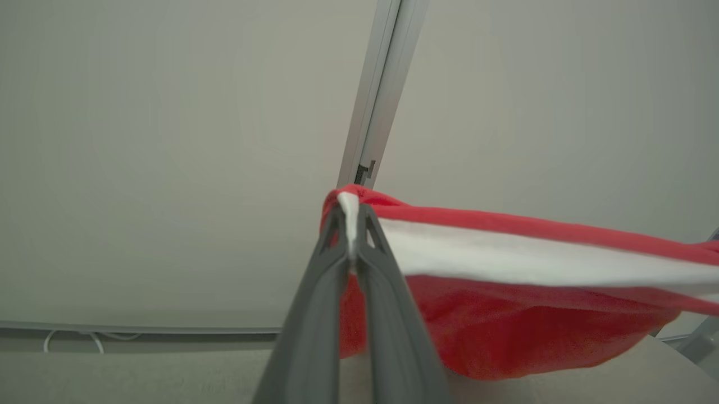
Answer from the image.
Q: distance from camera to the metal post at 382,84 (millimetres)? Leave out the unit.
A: 407
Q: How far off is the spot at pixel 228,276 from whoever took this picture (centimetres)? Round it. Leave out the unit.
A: 53
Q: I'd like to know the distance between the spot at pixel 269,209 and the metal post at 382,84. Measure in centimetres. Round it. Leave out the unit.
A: 28
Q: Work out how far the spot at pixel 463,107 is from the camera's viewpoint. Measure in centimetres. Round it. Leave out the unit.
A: 44
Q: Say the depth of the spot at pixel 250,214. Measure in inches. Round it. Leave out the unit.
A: 19
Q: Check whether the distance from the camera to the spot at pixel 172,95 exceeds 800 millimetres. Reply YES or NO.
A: NO
